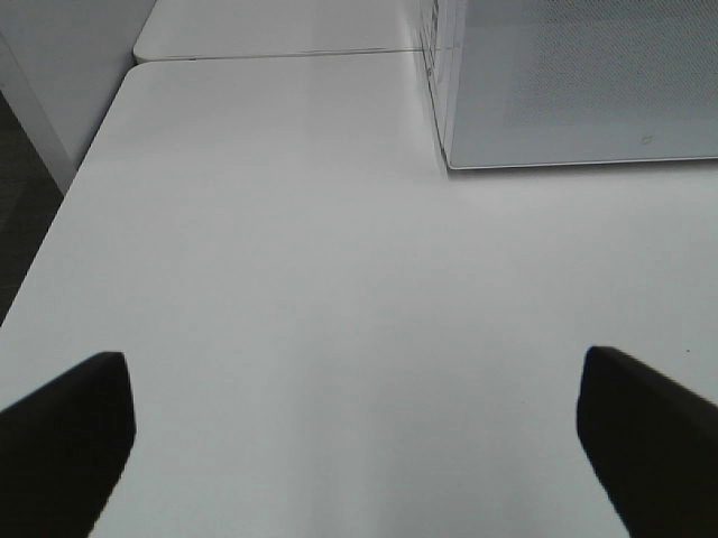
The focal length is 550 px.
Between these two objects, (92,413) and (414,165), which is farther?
(414,165)

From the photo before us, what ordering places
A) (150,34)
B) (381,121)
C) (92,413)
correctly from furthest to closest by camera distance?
1. (150,34)
2. (381,121)
3. (92,413)

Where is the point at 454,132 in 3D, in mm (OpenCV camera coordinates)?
(83, -95, 471)

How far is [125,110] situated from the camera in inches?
24.80

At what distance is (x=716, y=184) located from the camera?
1.532ft

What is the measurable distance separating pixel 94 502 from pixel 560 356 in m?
0.33

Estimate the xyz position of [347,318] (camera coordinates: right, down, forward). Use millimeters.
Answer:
(-7, 56, 414)

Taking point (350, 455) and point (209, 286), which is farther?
point (209, 286)

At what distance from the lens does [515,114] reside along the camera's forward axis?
0.45m

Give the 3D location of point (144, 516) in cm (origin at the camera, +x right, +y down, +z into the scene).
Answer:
(-12.5, 15.9, 32.8)

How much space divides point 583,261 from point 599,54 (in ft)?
0.51

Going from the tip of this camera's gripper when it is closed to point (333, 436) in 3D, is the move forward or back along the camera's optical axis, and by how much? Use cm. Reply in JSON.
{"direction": "forward", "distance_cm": 23.2}

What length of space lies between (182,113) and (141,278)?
0.23 m

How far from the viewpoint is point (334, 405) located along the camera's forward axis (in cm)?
36.8

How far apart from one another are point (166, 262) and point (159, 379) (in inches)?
4.40

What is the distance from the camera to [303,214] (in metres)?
0.49

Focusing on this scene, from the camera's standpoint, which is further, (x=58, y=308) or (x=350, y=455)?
(x=58, y=308)

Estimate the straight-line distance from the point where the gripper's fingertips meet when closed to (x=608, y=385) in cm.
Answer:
5.1

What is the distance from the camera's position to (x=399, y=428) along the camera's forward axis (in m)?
0.35

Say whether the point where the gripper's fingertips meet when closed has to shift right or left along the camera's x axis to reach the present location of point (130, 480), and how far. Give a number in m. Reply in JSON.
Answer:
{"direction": "left", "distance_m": 0.139}

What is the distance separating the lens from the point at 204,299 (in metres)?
0.44

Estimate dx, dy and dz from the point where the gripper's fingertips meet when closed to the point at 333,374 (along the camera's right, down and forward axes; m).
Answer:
(-0.016, 0.058, 0.262)

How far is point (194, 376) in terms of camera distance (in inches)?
15.39

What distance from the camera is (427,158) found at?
52.7cm

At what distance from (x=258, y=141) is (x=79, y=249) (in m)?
0.20

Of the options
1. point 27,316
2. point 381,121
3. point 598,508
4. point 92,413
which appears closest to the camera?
point 92,413

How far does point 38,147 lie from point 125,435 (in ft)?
1.82
